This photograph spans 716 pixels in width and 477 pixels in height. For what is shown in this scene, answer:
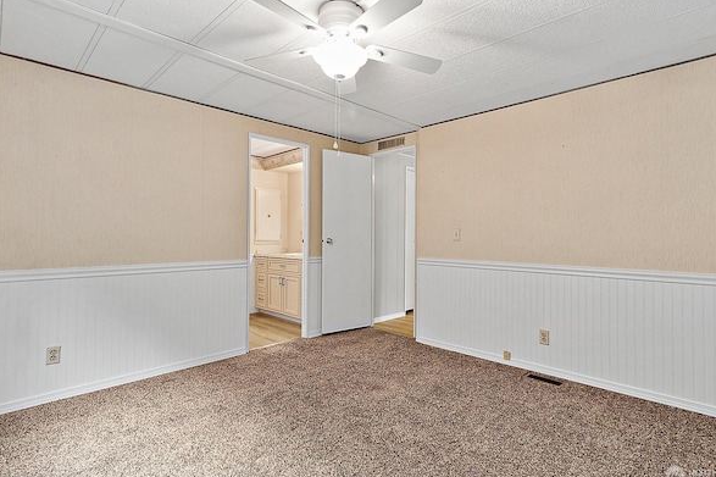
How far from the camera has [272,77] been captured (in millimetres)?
2834

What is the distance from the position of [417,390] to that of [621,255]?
1797mm

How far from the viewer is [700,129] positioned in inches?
97.5

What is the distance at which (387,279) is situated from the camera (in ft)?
17.0

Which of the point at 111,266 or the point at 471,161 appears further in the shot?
the point at 471,161

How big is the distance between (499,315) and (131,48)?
11.3 feet

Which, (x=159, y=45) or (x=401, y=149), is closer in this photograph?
(x=159, y=45)

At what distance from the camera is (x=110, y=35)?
2.26m

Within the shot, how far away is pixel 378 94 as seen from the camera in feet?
10.3

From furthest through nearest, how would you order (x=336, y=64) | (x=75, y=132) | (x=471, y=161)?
(x=471, y=161), (x=75, y=132), (x=336, y=64)

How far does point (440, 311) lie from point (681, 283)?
198 cm

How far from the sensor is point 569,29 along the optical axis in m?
2.13

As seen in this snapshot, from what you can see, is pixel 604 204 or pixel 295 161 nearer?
pixel 604 204

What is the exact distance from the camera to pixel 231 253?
3.68m

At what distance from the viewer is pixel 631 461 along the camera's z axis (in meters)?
1.94

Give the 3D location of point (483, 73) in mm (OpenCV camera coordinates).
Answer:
(895, -1172, 2736)

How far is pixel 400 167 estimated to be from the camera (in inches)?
212

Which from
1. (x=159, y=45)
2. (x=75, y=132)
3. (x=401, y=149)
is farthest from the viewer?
(x=401, y=149)

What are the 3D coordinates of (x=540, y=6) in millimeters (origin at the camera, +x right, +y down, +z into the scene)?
(917, -1160, 1917)

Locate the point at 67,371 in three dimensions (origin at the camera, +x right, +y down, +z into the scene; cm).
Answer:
(-202, 93, 276)

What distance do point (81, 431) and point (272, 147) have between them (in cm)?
352

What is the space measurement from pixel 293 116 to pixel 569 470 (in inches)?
134

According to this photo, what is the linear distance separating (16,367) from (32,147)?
4.76ft
